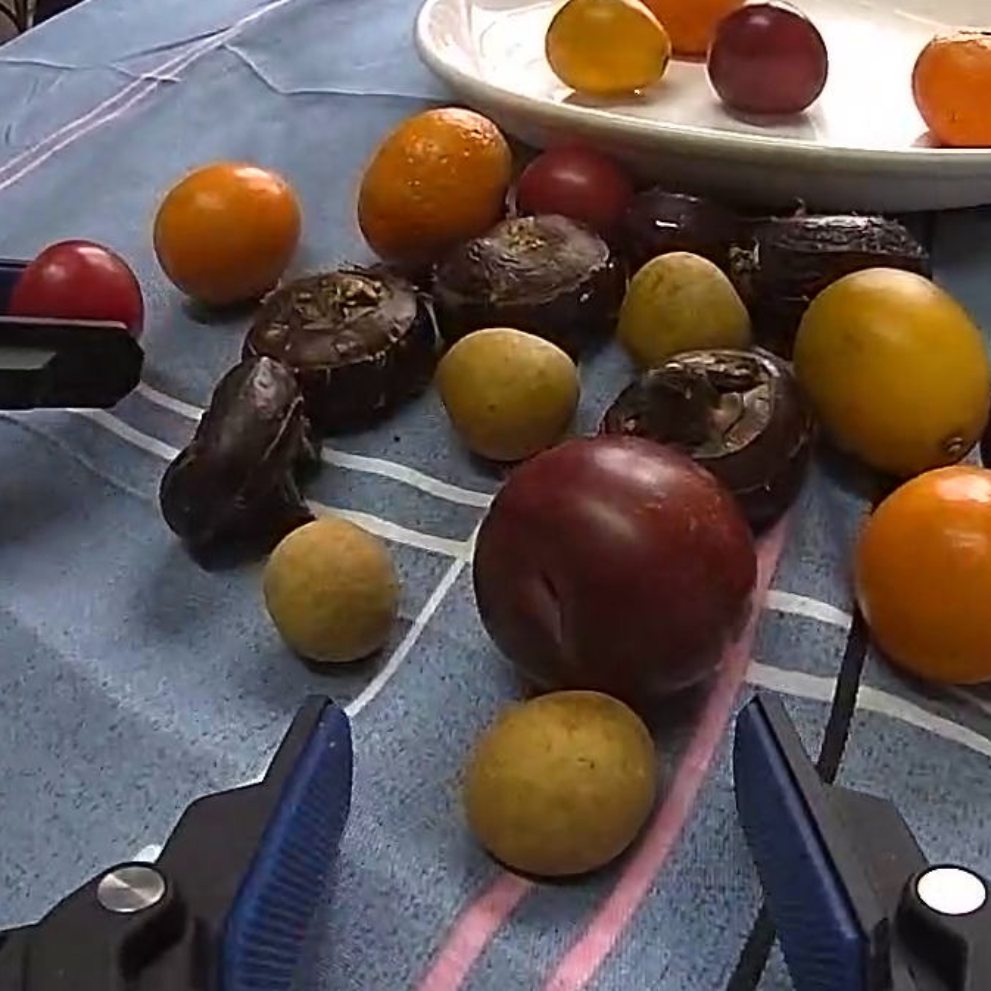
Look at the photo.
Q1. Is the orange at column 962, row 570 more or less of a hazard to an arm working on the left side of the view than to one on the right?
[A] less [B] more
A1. [A]

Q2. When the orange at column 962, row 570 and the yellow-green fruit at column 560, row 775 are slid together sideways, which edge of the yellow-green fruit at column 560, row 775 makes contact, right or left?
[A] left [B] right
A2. [B]

